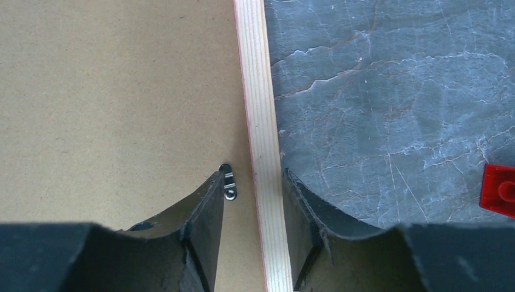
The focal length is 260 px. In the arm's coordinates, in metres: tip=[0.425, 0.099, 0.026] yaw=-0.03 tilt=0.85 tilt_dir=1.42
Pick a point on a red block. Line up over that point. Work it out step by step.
Red block: at (498, 190)
Spot straight below the gripper: (251, 174)
Offset right in the picture ≈ 0.167 m
Offset up in the picture ≈ -0.014 m
Picture right, in the arm's axes = (cos(yaw), sin(yaw)) = (cos(-0.03), sin(-0.03)) = (1.000, -0.030)
Picture up, in the arm's axes = (-sin(yaw), cos(yaw)) = (0.030, 1.000)
Move = offset right · picture right + offset up · picture up = 0.167 · (1.000, -0.030) + (-0.014) · (0.030, 1.000) = (0.167, -0.019) m
Target = tip + move = (0.425, 0.099) + (0.167, -0.019) = (0.592, 0.080) m
Length of the move = √(0.167² + (-0.019)²) = 0.168 m
Lined up already (within 0.02 m)? 0.168 ≥ 0.02, so no
